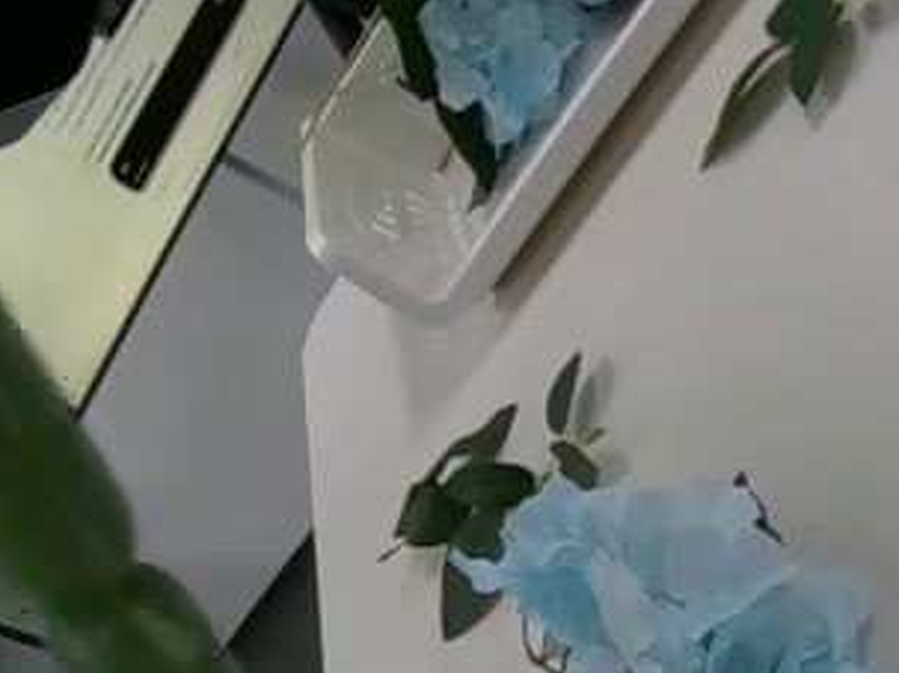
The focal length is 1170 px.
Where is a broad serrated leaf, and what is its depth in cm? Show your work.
Location: (758, 90)
Opposite edges: (707, 167), (786, 49)
Apparent span = √((786 - 707)² + (167 - 49)²) = 142 px
Real span ≈ 6.9 cm
Distance from the camera = focal length × real span / apparent span = 1170 × 6.9 / 142 = 56.9 cm
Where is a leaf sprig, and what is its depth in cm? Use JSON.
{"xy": [808, 25], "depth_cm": 56.2}
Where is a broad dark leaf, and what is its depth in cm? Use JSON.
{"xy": [565, 386], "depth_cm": 60.4}
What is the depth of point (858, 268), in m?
0.463
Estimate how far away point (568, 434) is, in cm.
60.7
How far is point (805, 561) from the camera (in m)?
0.418
